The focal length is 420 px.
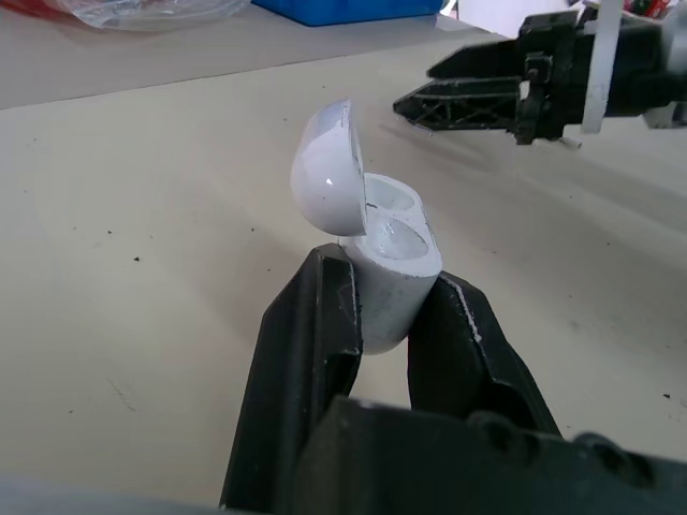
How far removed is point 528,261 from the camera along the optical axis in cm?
20.3

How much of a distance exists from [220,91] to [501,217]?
19.9cm

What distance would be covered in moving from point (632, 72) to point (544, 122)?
4.6cm

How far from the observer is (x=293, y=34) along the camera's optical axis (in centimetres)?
41.6

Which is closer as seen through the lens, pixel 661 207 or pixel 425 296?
pixel 425 296

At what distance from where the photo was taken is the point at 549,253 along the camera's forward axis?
0.212m

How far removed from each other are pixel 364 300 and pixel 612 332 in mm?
149

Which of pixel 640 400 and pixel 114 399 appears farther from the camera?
pixel 640 400

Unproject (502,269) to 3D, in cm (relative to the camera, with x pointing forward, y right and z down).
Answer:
(19.4, 7.3, 0.5)

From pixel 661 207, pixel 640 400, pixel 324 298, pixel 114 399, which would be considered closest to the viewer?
pixel 324 298

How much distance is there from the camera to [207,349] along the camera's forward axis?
0.431 ft

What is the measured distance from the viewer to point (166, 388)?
0.394 feet

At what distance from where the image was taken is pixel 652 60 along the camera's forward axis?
0.208 meters

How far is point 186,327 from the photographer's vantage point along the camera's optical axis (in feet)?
0.449

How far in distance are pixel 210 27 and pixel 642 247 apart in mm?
380

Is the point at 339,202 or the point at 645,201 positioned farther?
the point at 645,201

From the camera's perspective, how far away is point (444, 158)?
10.48 inches

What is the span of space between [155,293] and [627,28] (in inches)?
9.96

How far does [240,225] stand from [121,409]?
0.087m

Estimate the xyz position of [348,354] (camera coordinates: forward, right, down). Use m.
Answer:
(0.061, 0.001, 0.014)

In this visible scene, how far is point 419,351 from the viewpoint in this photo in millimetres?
83

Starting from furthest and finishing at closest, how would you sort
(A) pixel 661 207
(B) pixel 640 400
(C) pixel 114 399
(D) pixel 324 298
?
(A) pixel 661 207 → (B) pixel 640 400 → (C) pixel 114 399 → (D) pixel 324 298

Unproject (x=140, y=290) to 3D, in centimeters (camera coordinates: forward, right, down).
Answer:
(14.8, -7.2, 1.1)
